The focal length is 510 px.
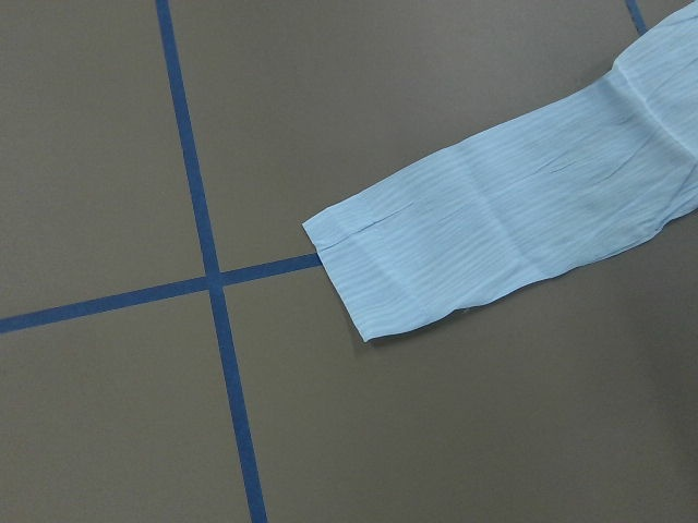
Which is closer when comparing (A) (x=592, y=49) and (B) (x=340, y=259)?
(B) (x=340, y=259)

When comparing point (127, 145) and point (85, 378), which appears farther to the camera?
point (127, 145)

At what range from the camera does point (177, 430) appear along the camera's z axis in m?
0.335

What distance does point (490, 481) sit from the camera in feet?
1.133

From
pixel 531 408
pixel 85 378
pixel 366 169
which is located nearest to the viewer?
pixel 85 378

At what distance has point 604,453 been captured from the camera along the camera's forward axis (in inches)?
14.03

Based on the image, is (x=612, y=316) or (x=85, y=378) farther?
(x=612, y=316)

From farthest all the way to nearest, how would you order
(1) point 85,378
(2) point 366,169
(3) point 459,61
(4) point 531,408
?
1. (3) point 459,61
2. (2) point 366,169
3. (4) point 531,408
4. (1) point 85,378

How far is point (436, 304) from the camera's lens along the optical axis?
0.366 metres

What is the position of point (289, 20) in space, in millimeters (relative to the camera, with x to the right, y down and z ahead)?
(-49, -200, 414)

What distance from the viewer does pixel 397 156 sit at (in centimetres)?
39.5

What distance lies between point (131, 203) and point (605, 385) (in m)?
0.369

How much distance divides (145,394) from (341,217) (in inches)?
7.21

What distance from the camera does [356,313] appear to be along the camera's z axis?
14.23 inches

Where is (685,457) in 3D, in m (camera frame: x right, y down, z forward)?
(0.240, 0.138, 0.361)

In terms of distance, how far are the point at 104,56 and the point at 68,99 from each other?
0.045 m

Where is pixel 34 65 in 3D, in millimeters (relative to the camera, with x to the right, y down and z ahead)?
(-241, -152, 385)

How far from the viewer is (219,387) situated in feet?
1.128

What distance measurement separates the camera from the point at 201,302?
35.6cm

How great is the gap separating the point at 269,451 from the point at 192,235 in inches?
6.29

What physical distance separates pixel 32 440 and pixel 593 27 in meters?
0.539

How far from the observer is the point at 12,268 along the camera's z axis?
349 mm
